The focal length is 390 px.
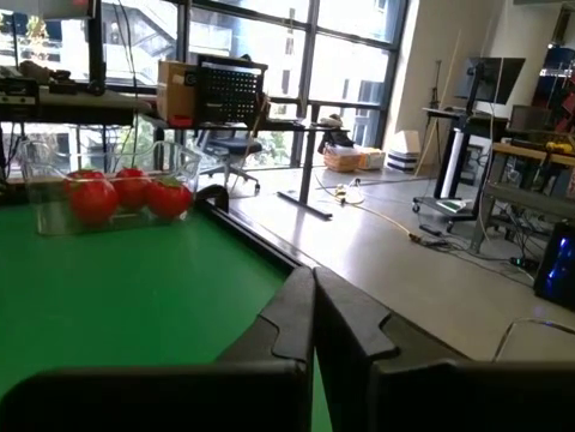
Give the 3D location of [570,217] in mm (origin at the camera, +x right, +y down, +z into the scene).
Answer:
(1874, 12, 2545)

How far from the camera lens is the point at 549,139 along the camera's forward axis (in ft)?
9.997

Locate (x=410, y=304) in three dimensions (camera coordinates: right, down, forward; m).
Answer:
(0.712, 0.510, 2.240)

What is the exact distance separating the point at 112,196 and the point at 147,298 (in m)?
0.220

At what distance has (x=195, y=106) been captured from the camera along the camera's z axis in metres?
2.388

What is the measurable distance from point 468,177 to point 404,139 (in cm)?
131.0

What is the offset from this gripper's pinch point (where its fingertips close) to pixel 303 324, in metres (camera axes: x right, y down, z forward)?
(-0.007, 0.001, -0.039)

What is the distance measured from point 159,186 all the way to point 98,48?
3.432 ft

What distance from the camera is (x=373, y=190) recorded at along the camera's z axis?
4706mm

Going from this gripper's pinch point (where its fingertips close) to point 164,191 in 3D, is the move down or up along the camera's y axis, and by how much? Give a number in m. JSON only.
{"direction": "up", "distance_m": 0.057}

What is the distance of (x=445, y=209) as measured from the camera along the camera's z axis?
3.796m

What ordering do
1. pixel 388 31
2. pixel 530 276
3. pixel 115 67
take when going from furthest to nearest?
pixel 388 31 > pixel 115 67 > pixel 530 276

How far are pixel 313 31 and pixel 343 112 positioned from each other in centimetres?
118.6

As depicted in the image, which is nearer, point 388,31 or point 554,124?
point 554,124

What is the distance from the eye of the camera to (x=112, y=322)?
0.374m

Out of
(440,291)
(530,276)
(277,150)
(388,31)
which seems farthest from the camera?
(388,31)

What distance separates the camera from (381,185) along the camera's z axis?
4.947 m

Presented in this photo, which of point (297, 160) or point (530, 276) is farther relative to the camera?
point (297, 160)

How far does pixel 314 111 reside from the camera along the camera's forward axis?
337.5cm

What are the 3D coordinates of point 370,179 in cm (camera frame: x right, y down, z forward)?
(110.5, -48.6, 513.7)

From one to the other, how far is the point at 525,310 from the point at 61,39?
145.56 inches

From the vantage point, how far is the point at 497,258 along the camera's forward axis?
3.063 m

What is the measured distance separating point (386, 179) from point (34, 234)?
5.054 metres

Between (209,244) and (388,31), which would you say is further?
(388,31)

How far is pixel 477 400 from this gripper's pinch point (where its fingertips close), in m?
0.075

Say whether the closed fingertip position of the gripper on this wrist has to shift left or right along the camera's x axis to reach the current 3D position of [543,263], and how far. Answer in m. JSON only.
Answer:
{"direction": "right", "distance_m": 1.673}

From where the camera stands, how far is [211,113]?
2433 millimetres
